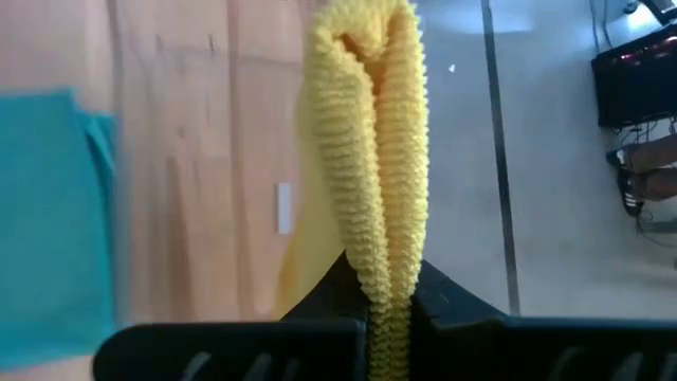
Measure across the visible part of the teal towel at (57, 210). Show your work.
True size ≈ 15.5 cm
Edge pixels: (57, 92), (57, 358)
Apparent size = 358 − 92 = 266 px
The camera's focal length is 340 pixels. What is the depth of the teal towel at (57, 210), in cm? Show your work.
Depth = focal length × true size ÷ apparent size = 340 × 15.5 ÷ 266 = 19.8 cm
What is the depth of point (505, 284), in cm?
164.0
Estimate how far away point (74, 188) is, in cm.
19.8
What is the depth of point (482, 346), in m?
0.041
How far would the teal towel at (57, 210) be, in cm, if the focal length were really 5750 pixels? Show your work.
Depth = focal length × true size ÷ apparent size = 5750 × 15.5 ÷ 266 = 335.1 cm
